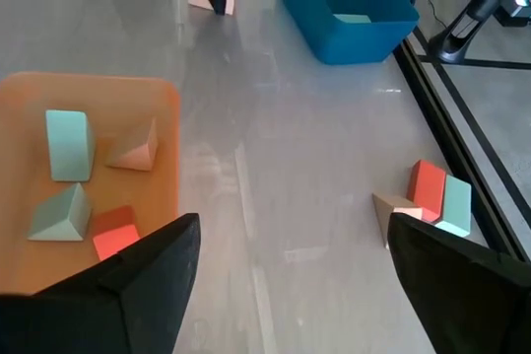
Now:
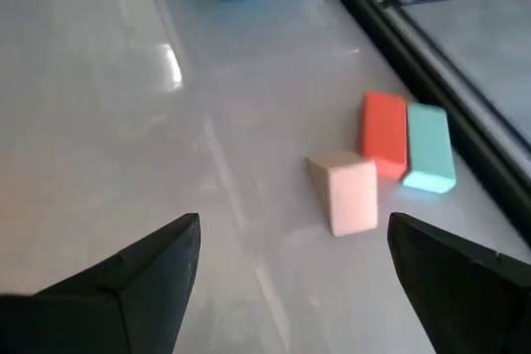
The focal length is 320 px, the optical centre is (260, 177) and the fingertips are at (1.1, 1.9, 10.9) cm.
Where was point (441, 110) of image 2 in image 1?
[468, 184]
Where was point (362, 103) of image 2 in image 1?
[415, 165]
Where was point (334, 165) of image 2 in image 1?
[397, 204]
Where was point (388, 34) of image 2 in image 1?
[442, 121]
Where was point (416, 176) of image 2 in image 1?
[444, 223]
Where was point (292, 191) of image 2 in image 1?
[362, 215]
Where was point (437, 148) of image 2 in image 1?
[461, 208]
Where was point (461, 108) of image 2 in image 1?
[483, 186]
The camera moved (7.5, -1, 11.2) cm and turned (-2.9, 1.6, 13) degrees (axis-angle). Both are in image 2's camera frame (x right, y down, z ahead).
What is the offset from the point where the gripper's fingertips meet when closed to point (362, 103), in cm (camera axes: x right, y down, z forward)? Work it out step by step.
Match in image 1: (415, 165)
Lens distortion: small
Corrected for the turn = (415, 165) rotated by (2.9, -1.6, -13) degrees = (397, 116)
Parallax in x = 397 − 362 = 35 px
Pixels from centre = 397 − 260 = 137 px
Depth = (focal length × move right − pixels from centre × move ahead) / parallax = (320 × 7.5 − 137 × 11.2) / 35 = (2400 − 1534.4) / 35 = 865.6 / 35 = 24.7 cm
Right of the camera = (x − centre x) × depth / focal length = (362 − 260) × 24.7 / 320 = 7.9 cm
Down from the camera = (y − centre y) × depth / focal length = (103 − 177) × 24.7 / 320 = -5.7 cm
Offset = (right, down, depth) − fingertips = (7.9, -5.7, 24.7) − (1.1, 1.9, 10.9) = (6.8, -7.6, 13.8) cm
Would closing now pinch that exact spot? no
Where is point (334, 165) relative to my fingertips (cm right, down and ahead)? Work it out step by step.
Match in image 1: (397, 204)
Lens distortion: small
Corrected for the turn = (397, 204) rotated by (2.9, -1.6, -13) degrees = (387, 158)
Parallax in x = 387 − 334 = 53 px
Pixels from centre = 387 − 260 = 127 px
Depth = (focal length × move right − pixels from centre × move ahead) / parallax = (320 × 7.5 − 127 × 11.2) / 53 = (2400 − 1422.4) / 53 = 977.6 / 53 = 18.4 cm
Right of the camera = (x − centre x) × depth / focal length = (334 − 260) × 18.4 / 320 = 4.3 cm
Down from the camera = (y − centre y) × depth / focal length = (165 − 177) × 18.4 / 320 = -0.7 cm
Offset = (right, down, depth) − fingertips = (4.3, -0.7, 18.4) − (1.1, 1.9, 10.9) = (3.2, -2.6, 7.5) cm
Would closing now pinch that exact spot? no
